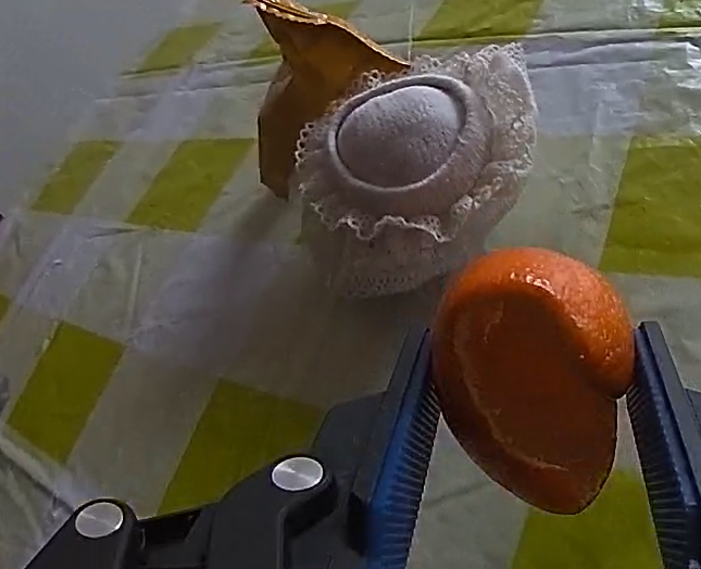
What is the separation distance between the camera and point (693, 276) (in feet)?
0.523

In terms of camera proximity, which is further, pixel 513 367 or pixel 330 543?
pixel 513 367

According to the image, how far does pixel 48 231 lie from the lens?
1.133 feet

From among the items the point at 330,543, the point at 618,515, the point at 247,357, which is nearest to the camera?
the point at 330,543

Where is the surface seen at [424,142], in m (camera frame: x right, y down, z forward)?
(0.020, -0.039, 0.183)

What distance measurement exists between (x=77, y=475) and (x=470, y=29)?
0.804 ft

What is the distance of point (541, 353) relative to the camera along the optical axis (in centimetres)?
9.4

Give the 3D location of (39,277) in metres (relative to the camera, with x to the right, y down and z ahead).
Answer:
(-0.163, 0.002, 0.321)

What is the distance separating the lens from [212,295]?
0.247m

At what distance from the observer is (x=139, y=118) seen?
37.5cm

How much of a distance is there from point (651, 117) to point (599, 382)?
0.462ft

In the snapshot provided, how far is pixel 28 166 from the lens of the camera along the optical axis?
586mm

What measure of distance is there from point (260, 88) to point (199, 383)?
0.167m

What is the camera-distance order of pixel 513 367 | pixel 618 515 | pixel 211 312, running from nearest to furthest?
pixel 513 367 < pixel 618 515 < pixel 211 312

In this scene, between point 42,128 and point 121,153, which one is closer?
point 121,153

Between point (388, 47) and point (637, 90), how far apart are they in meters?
0.128

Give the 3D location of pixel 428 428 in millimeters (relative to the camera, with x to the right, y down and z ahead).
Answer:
(12, 23, 104)

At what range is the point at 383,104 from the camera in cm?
19.7

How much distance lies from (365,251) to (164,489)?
102 millimetres

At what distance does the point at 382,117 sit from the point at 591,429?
124mm

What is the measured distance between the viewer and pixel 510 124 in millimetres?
183

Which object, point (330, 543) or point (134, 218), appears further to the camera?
point (134, 218)

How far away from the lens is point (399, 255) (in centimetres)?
18.3
